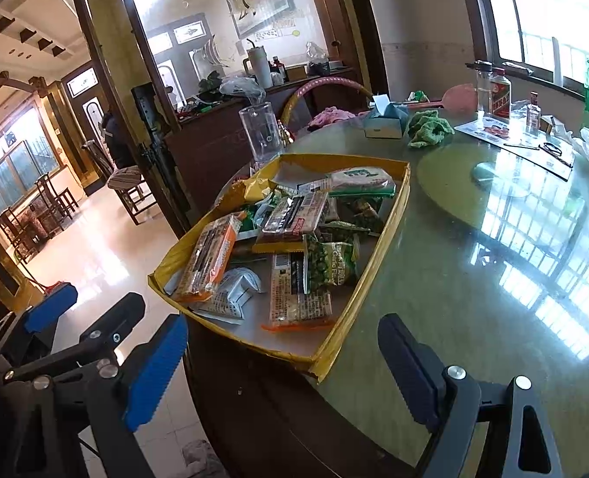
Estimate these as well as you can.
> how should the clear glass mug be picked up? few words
Gently, with a secure grip
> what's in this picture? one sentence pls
A gripper with black and blue fingers is near a yellow-edged box of packaged snacks on a large glossy table, with bottles, a tissue box and cloths further back and wooden chairs off to the left.
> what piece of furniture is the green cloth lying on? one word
Table
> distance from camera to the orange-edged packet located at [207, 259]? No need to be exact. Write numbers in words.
twenty-eight centimetres
